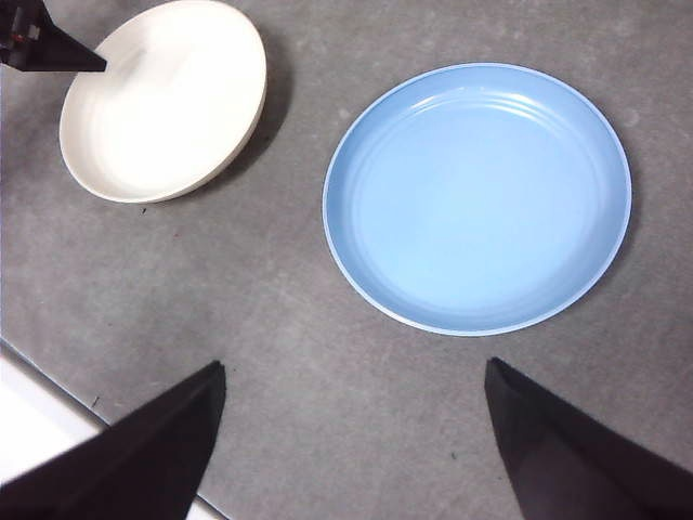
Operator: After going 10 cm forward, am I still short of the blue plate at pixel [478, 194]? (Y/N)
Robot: Y.
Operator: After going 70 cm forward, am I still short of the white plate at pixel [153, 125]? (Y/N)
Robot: N.
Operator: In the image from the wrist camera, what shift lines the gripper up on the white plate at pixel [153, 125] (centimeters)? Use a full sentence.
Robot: You point straight at the white plate at pixel [153, 125] after moving 17.9 cm to the left and 2.5 cm up.
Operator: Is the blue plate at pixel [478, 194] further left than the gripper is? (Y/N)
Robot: N.
